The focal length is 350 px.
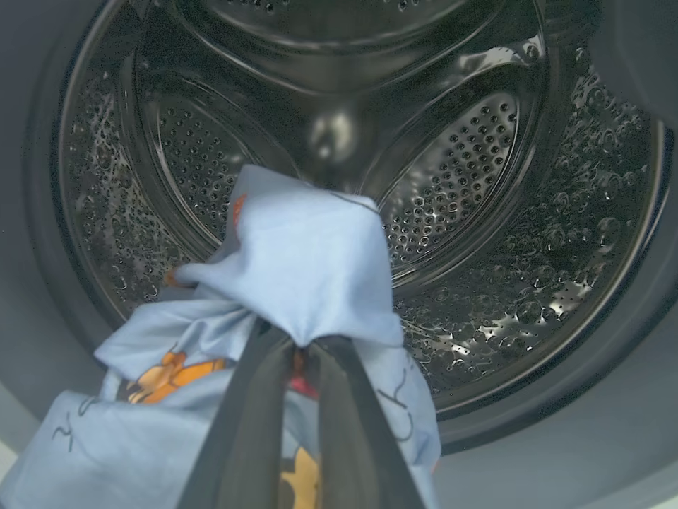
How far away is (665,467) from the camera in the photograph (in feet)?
0.480

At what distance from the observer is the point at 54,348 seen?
0.598ft

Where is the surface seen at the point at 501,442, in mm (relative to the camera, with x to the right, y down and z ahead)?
(96, 112, 213)

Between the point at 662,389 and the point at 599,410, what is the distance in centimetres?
3.3

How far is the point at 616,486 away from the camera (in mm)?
159

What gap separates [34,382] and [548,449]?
268 millimetres

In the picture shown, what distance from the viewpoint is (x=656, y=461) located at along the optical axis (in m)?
0.148

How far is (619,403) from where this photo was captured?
172mm

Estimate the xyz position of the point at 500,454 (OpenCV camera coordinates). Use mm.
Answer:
(94, 117, 208)

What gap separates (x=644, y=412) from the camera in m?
0.158

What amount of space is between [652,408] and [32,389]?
0.942 feet

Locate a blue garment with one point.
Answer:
[312,262]

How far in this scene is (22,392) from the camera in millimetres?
148

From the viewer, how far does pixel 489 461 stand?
0.209 m

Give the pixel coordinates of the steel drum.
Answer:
(495, 213)
